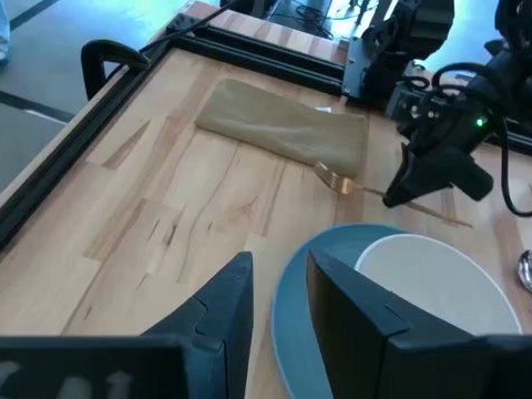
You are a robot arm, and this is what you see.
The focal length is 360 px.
If the camera panned right, would the white bowl at (x=420, y=267)'s distance from the centre of the view grow?
(A) yes
(B) no
-> (B)
If the robot turned its wrist camera as little as possible so that the white bowl at (x=420, y=267) ended up dead centre, would it turn right or left?
(A) right
(B) left
-> (A)
